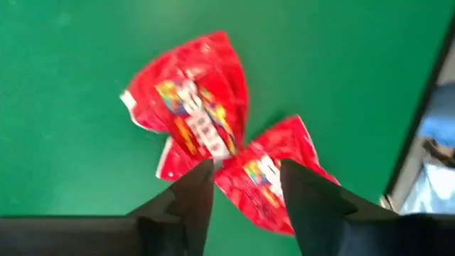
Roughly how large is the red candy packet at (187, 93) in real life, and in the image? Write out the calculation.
Actual size ≈ 6.4 cm
Edge pixels: (168, 52), (218, 159)
Size in pixels = sqrt((218 - 168)^2 + (159 - 52)^2) = 118 px
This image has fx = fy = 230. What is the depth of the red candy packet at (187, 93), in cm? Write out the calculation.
Depth = focal length * actual size / size in pixels = 230 * 6.4 / 118 = 12.5 cm
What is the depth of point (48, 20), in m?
0.111
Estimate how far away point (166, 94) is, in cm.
11.6
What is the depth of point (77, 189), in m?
0.135
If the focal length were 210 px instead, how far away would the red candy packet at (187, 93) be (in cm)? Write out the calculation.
Depth = focal length * actual size / size in pixels = 210 * 6.4 / 118 = 11.4 cm
